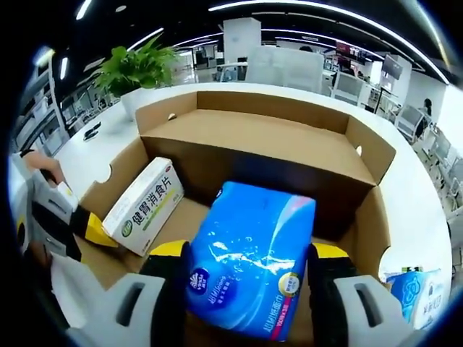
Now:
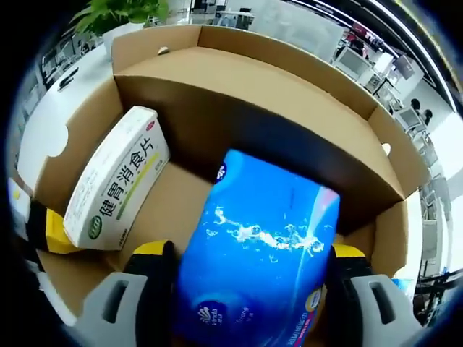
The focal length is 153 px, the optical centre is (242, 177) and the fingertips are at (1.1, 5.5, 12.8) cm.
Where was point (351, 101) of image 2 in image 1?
[326, 124]
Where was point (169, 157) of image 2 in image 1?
[183, 194]
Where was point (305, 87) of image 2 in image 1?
[285, 126]
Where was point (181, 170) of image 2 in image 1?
[192, 203]
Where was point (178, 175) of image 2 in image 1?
[190, 206]
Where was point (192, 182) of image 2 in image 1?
[200, 209]
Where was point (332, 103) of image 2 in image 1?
[309, 131]
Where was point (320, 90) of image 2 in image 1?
[299, 124]
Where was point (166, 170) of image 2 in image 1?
[181, 203]
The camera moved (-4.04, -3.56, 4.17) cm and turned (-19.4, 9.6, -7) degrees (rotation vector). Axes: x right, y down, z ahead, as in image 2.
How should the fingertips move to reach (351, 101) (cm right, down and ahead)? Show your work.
Same point in image 1: (326, 124)
Lens distortion: too large to triangulate
Depth by eye ≈ 16.3 cm
Right of the camera ≈ 16.3 cm
Down from the camera ≈ -11.3 cm
Offset = (right, down, depth) - fingertips = (16.3, -11.3, 16.3) - (1.1, 5.5, 12.8) = (15.2, -16.8, 3.5) cm
Between the fingers? no
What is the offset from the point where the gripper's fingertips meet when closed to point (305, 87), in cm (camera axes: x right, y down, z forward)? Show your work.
Same point in image 1: (285, 126)
Lens distortion: too large to triangulate
Depth by eye ≈ 13.7 cm
Right of the camera ≈ 7.0 cm
Down from the camera ≈ -9.9 cm
Offset = (right, down, depth) - fingertips = (7.0, -9.9, 13.7) - (1.1, 5.5, 12.8) = (5.9, -15.4, 0.9) cm
Between the fingers? no
